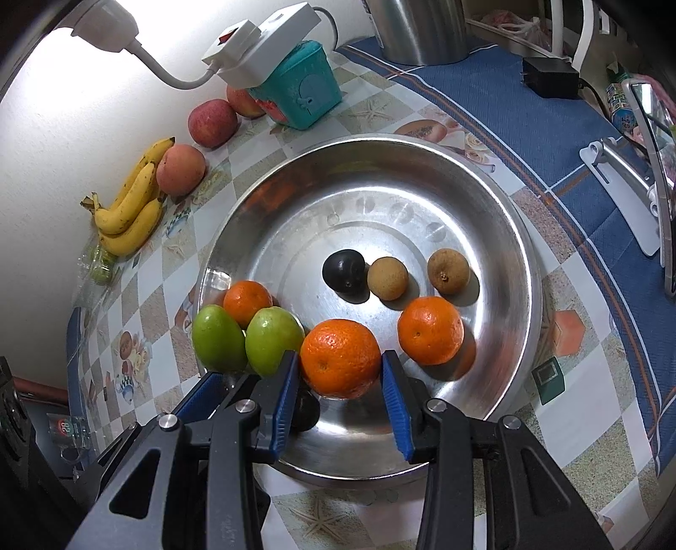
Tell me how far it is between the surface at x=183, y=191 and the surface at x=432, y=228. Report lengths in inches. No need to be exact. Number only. 12
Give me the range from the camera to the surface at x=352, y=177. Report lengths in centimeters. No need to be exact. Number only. 19
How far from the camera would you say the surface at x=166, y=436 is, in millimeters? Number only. 57
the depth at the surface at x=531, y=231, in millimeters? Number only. 137
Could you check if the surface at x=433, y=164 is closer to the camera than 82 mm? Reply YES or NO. NO.
